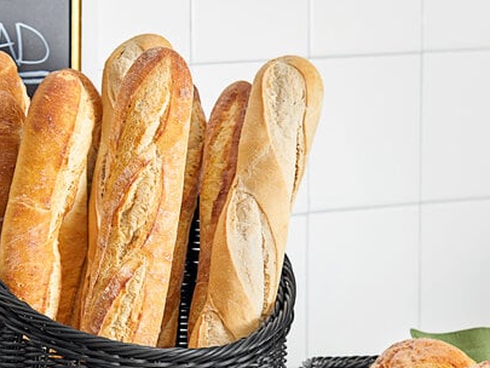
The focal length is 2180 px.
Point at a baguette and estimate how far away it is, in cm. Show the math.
Pixel: (139, 200)
Edges: (120, 338), (163, 47)
Apparent span = sqrt((163 - 120)^2 + (338 - 47)^2) = 294 px
Physical span ≈ 27.1 cm
Distance = focal length * physical span / apparent span = 2180 * 27.1 / 294 = 200.9 cm
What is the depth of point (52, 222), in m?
2.022
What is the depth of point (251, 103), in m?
2.053
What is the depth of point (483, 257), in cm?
259.1
